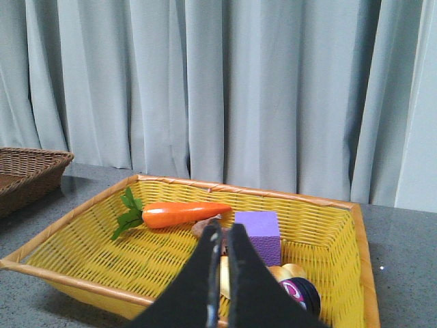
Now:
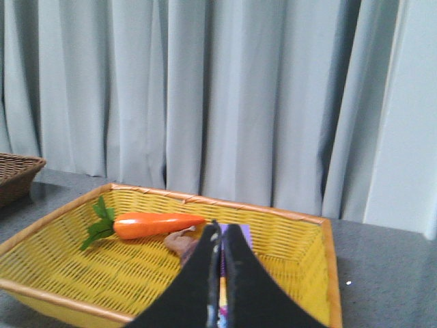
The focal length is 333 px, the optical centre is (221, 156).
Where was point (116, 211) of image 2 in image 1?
[143, 201]
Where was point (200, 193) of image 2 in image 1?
[224, 181]
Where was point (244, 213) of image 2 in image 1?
[270, 200]
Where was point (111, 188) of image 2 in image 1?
[137, 179]
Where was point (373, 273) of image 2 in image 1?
[406, 258]
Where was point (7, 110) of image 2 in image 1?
[35, 107]
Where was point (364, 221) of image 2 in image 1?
[395, 205]
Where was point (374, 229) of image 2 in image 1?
[406, 213]
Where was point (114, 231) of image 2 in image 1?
[142, 221]
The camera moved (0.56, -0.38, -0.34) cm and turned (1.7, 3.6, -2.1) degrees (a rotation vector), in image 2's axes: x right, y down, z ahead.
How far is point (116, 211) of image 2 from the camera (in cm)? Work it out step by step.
Match in image 1: (143, 201)
Lens distortion: small
Without the rotation = (143, 201) rotated by (-1.7, -3.6, 2.1) degrees = (118, 209)
Shift in x = 118 − 116 = 2 px, too small to triangulate
Estimated depth ≈ 58.6 cm
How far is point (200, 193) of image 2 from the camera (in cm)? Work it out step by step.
Match in image 1: (224, 181)
Lens distortion: small
Without the rotation = (224, 181) rotated by (-1.7, -3.6, 2.1) degrees = (202, 191)
Shift in x = 202 − 200 = 2 px, too small to triangulate
Estimated depth ≈ 77.4 cm
